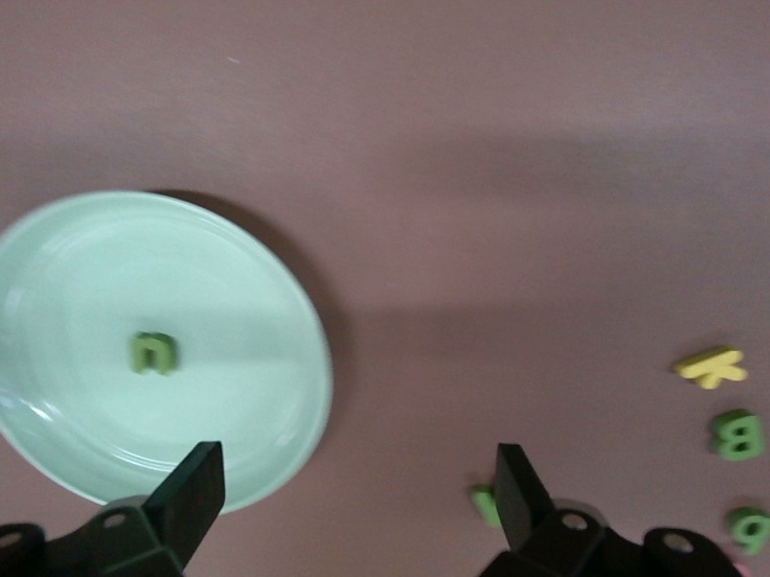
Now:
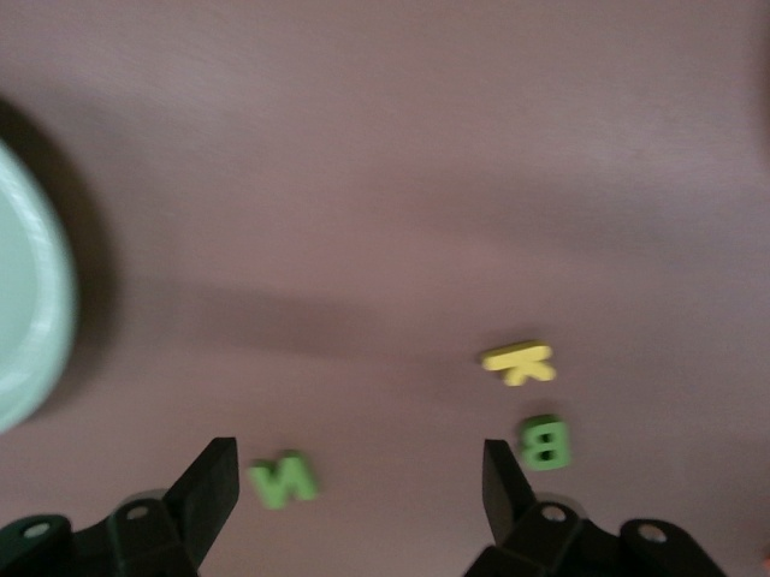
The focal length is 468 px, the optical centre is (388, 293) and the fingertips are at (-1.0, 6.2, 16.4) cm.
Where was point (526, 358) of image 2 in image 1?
[719, 363]
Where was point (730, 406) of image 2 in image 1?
out of view
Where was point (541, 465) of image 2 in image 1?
[736, 456]
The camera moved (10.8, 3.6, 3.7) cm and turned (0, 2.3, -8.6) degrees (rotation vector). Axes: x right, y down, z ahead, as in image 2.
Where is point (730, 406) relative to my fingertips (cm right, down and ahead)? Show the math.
Match in image 1: out of view, so can't triangulate
Depth ≈ 26.7 cm
Right of the camera ≈ 19.8 cm
Down from the camera ≈ 6.6 cm
Offset = (right, down, depth) − fingertips = (19.8, 6.6, 26.7) − (-1.0, 6.2, 16.4) = (20.8, 0.4, 10.3) cm
Would the fingertips close on that exact spot? no
